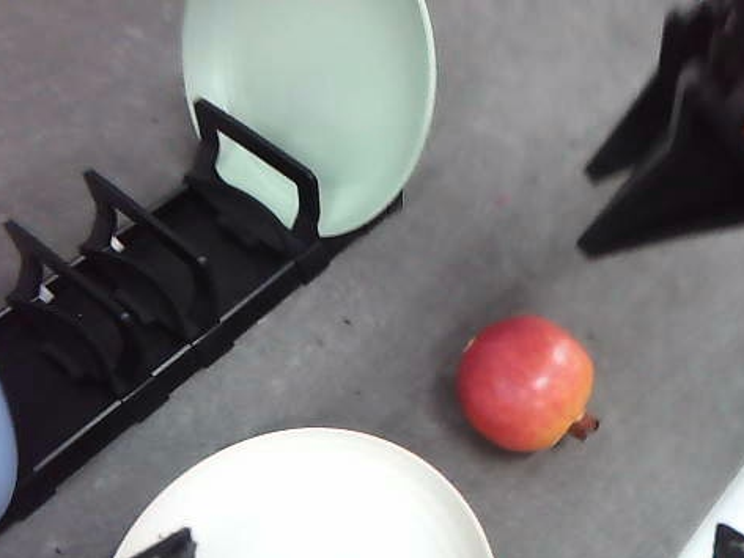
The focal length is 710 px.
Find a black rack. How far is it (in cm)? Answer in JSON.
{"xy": [95, 338], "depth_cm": 43.4}
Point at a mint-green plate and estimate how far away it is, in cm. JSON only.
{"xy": [329, 77], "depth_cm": 47.9}
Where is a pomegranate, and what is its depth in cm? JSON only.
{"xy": [524, 378], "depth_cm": 40.2}
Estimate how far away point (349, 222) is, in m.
0.477
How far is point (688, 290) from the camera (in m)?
0.528
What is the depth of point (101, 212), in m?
0.457
